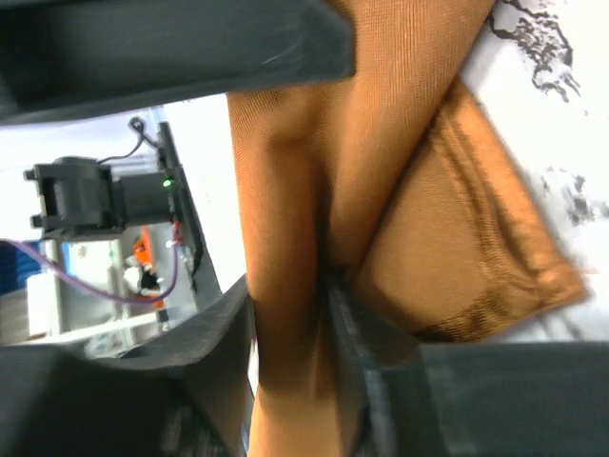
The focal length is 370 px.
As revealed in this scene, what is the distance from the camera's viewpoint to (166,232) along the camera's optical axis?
1.718 feet

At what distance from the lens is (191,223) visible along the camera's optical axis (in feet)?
1.331

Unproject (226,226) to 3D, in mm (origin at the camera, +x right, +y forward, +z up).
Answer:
(-62, 290, 3)

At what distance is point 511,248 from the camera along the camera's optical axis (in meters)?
0.082

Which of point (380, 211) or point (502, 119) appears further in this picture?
point (380, 211)

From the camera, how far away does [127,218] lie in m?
0.420

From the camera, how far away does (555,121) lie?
0.070 m

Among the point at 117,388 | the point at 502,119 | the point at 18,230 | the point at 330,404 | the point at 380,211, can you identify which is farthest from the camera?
the point at 18,230

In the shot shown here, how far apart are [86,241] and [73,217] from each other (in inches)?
1.58

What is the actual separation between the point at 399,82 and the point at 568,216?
46 mm

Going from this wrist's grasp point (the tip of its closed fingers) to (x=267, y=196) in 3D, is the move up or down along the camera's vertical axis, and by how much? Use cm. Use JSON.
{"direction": "up", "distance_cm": 3.0}

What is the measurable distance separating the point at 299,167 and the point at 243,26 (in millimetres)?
41

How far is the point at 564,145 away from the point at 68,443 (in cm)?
9.1

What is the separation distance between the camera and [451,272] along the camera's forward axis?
0.316 ft

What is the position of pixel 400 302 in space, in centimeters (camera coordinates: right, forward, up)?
(2.9, 11.7, -2.3)

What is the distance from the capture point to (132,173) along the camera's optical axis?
429mm

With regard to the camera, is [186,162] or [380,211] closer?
[380,211]

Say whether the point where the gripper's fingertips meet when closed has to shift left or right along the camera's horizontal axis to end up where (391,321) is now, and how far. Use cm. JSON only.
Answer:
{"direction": "right", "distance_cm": 2.7}

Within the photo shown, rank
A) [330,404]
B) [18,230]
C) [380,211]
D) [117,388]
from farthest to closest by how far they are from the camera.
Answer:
[18,230] → [330,404] → [380,211] → [117,388]

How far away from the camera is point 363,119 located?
9.7 cm

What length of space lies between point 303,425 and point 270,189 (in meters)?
0.091

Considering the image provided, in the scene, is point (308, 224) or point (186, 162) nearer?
point (308, 224)

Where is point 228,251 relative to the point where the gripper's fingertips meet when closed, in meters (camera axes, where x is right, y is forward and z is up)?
(-0.056, 0.148, 0.003)

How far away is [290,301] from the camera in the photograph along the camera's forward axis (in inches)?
5.01

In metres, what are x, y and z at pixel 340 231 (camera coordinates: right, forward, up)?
(0.011, 0.122, 0.000)

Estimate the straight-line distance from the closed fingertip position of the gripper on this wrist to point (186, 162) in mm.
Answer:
285

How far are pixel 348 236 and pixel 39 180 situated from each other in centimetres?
36.6
